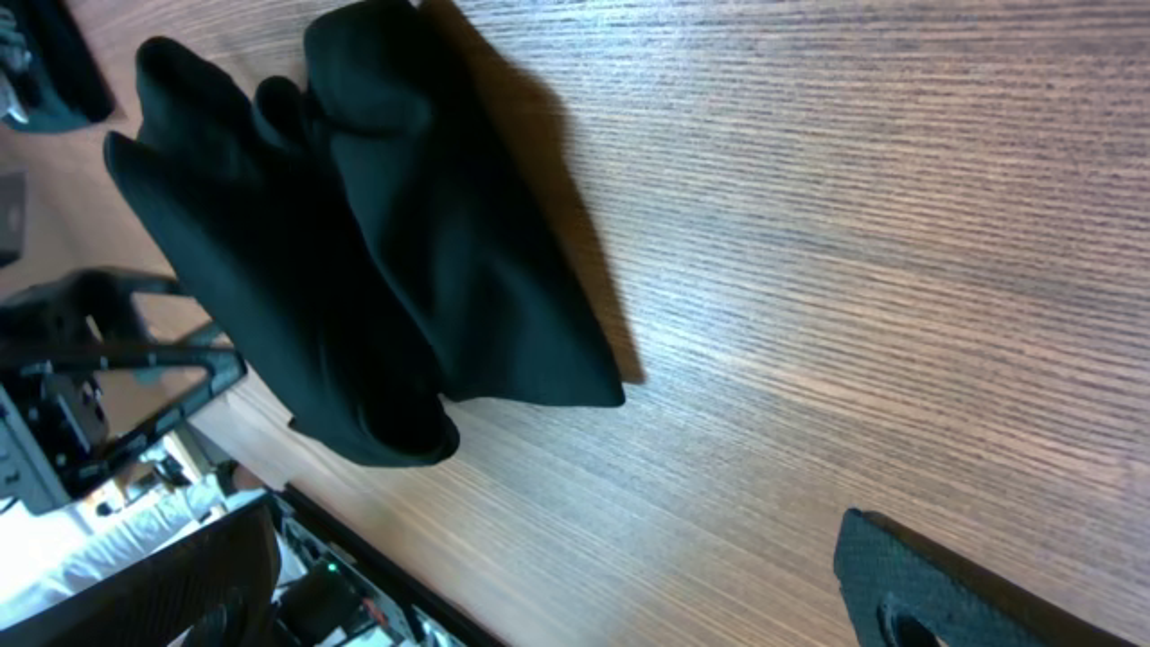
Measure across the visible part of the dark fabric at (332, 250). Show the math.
Actual size ~ 11.9 cm
Edge pixels: (213, 313), (507, 158)
Size in pixels = sqrt((507 - 213)**2 + (313 - 158)**2) = 332 px
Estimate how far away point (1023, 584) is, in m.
0.165
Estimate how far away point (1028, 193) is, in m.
0.121
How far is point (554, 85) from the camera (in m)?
0.180
